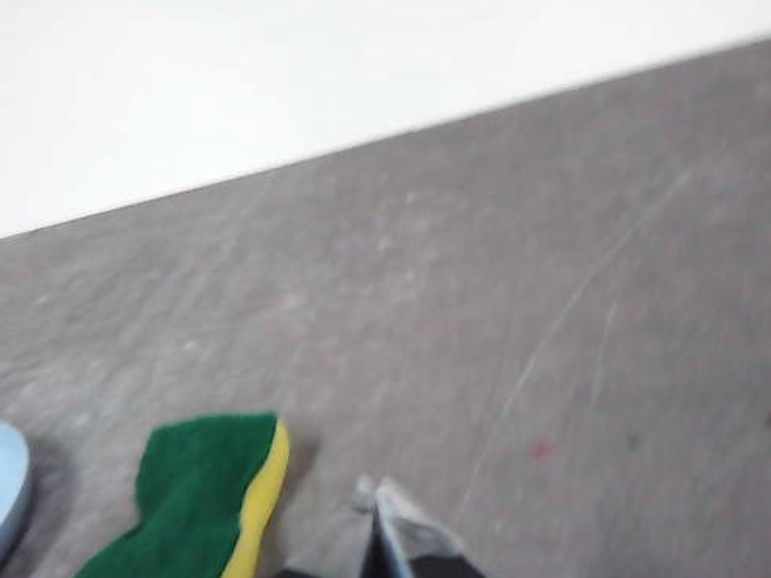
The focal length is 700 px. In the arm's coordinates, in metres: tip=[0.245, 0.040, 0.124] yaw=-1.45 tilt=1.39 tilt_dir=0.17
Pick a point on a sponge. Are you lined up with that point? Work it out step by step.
Sponge: at (184, 521)
Spot straight below the gripper: below the image
Gap right in the image ≈ -0.103 m
Gap up in the image ≈ 0.110 m
Image right, in the arm's axes = (cos(yaw), sin(yaw)) = (cos(-1.45), sin(-1.45)) = (0.121, -0.993)
Image up, in the arm's axes = (-sin(yaw), cos(yaw)) = (0.993, 0.121)
Move = gap right · image right + gap up · image up = -0.103 · (0.121, -0.993) + 0.110 · (0.993, 0.121) = (0.097, 0.116) m
Target = tip + move = (0.245, 0.040) + (0.097, 0.116) = (0.342, 0.156) m
Length of the move = √(0.097² + 0.116²) = 0.151 m
Lined up (within 0.02 m)? 0.151 ≥ 0.02, so no
